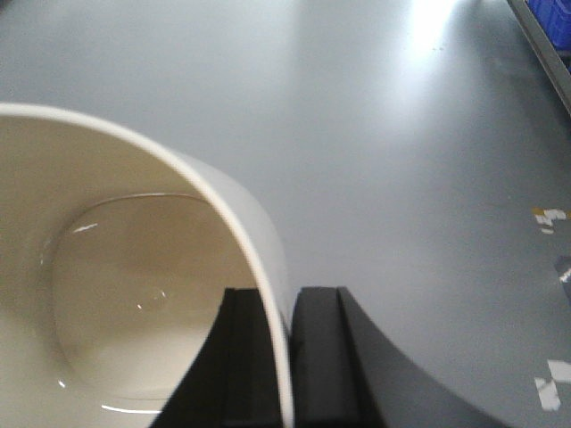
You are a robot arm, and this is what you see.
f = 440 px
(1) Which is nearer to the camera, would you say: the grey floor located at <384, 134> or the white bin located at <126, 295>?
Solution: white bin
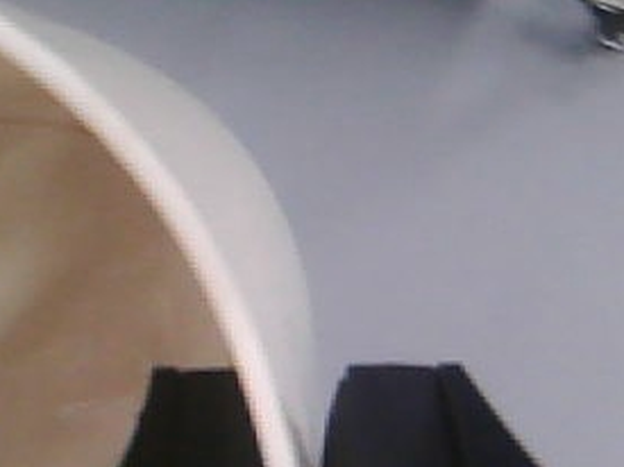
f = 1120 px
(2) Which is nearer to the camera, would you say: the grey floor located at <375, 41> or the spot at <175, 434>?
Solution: spot at <175, 434>
